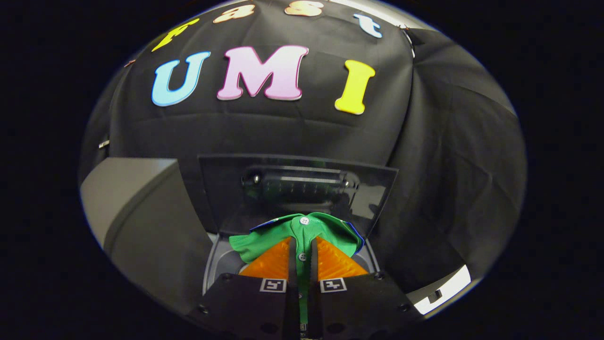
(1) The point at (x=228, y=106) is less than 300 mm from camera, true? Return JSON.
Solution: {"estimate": false}
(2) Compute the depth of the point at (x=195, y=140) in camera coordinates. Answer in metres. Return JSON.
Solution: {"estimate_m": 0.559}
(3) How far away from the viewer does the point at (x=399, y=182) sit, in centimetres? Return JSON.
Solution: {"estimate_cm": 75.6}
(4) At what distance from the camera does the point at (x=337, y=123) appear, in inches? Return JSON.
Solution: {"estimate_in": 25.9}
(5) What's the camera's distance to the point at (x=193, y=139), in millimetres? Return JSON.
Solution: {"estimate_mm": 553}
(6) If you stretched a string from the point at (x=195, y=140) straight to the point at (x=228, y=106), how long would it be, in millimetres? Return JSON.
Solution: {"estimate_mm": 247}
